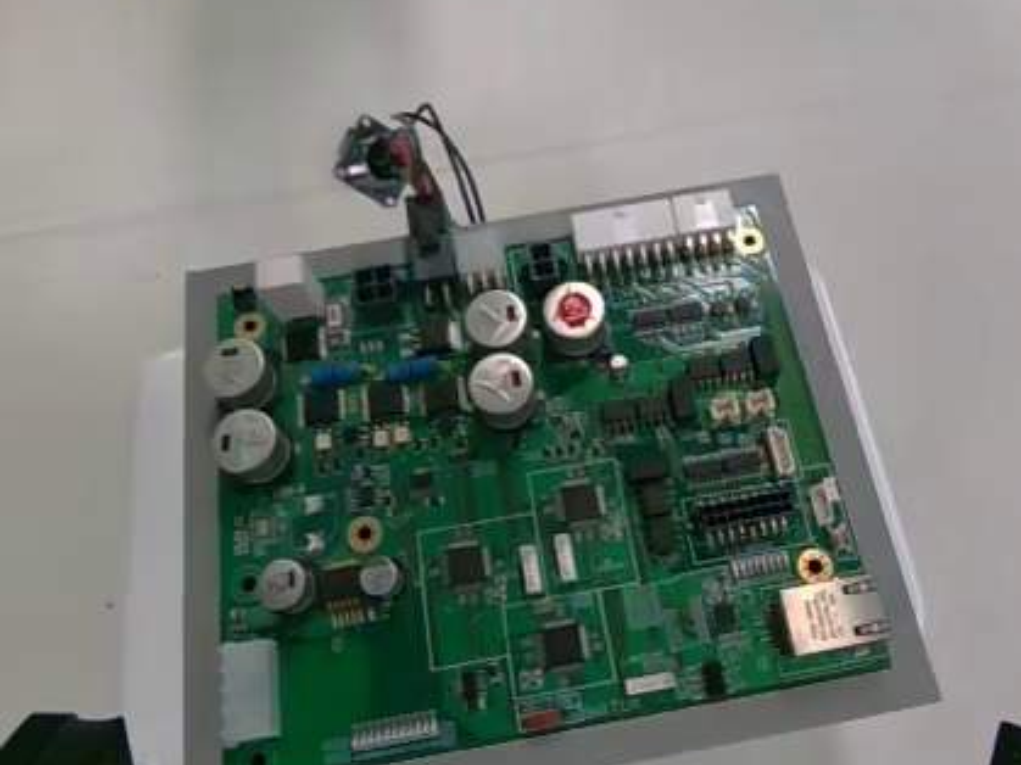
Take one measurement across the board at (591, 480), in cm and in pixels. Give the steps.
Physical span ≈ 17.2 cm
Edge pixels: (219, 544), (824, 441)
Apparent span = √((824 − 219)² + (544 − 441)²) = 614 px
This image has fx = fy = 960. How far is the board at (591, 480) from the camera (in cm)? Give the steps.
Depth = focal length × physical span ÷ apparent span = 960 × 17.2 ÷ 614 = 26.9 cm
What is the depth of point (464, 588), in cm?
25.8
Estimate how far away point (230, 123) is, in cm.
50.7
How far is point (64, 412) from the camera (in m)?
0.432
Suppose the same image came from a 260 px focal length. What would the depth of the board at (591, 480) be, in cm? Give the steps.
Depth = focal length × physical span ÷ apparent span = 260 × 17.2 ÷ 614 = 7.3 cm
